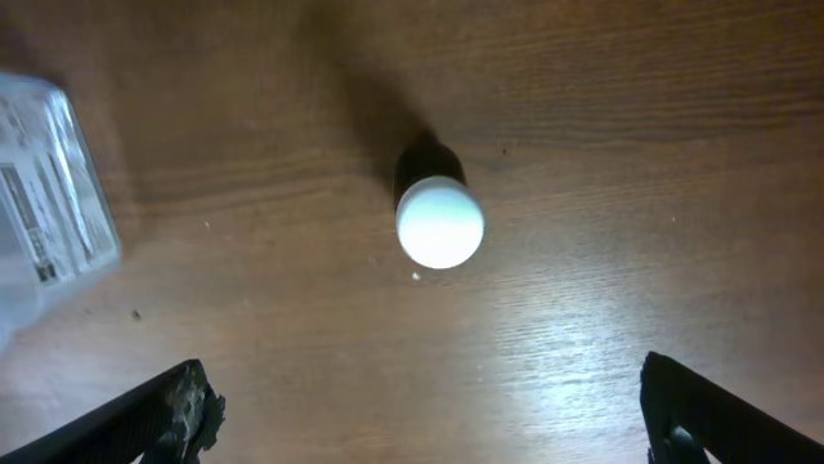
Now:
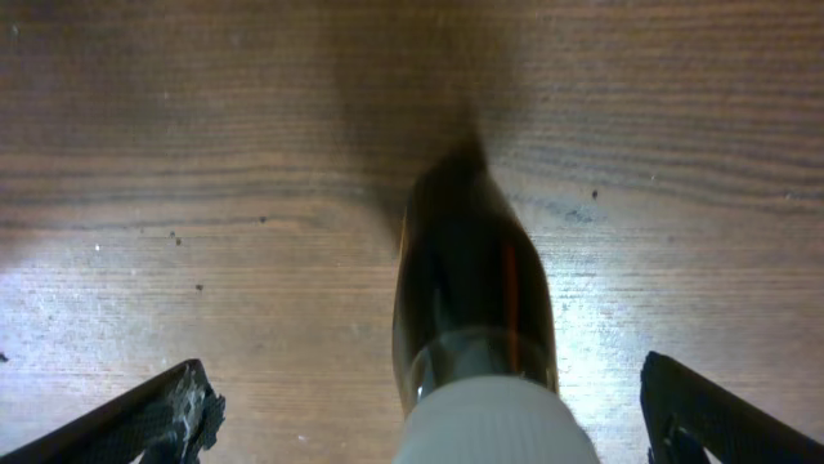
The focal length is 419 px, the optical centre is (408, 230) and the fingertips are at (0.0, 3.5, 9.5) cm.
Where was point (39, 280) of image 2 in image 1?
[169, 252]
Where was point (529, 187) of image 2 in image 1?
[464, 152]
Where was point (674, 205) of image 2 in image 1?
[554, 153]
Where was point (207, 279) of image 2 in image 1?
[276, 236]
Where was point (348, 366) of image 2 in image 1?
[371, 290]
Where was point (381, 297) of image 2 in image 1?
[388, 236]
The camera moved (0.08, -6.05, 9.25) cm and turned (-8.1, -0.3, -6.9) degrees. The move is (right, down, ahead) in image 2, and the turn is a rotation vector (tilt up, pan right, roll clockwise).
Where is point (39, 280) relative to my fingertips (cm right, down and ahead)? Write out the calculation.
Match in image 1: (169, 252)
Lens distortion: small
Corrected for the turn = (169, 252) rotated by (8.1, 0.3, 6.9) degrees = (173, 164)
Shift in x = 173 − 39 = 134 px
Pixels from centre = 173 − 408 = -235 px
Depth = (focal length × move right − pixels from centre × move ahead) ÷ shift = (419 × 0.08 − (-235) × 9.25) ÷ 134 = (33.52 − (-2173.75)) ÷ 134 = 2207.27 ÷ 134 = 16.5 cm
Right of the camera ≈ -14.7 cm
Down from the camera ≈ 2.0 cm
From the fingertips = (right, down, depth) − fingertips = (-14.7, 2.0, 16.5) − (0.0, 3.5, 9.5) = (-14.7, -1.5, 7.0) cm
Between the fingers? no
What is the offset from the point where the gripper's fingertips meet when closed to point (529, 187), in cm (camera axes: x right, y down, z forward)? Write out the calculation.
Match in image 1: (464, 152)
Lens distortion: small
Corrected for the turn = (464, 152) rotated by (8.1, 0.3, 6.9) degrees = (481, 97)
Shift in y = 97 − 187 = -90 px
Pixels from centre = 97 − 230 = -133 px
Depth = (focal length × move down − pixels from centre × move ahead) ÷ shift = (419 × (-6.05) − (-133) × 9.25) ÷ (-90) = (-2534.95 − (-1230.25)) ÷ (-90) = -1304.7 ÷ (-90) = 14.5 cm
Right of the camera = (x − centre x) × depth ÷ focal length = (529 − 408) × 14.5 ÷ 419 = 4.2 cm
Down from the camera = (y − centre y) × depth ÷ focal length = (187 − 230) × 14.5 ÷ 419 = -1.5 cm
From the fingertips = (right, down, depth) − fingertips = (4.2, -1.5, 14.5) − (0.0, 3.5, 9.5) = (4.2, -5.0, 5.0) cm
Between the fingers? no
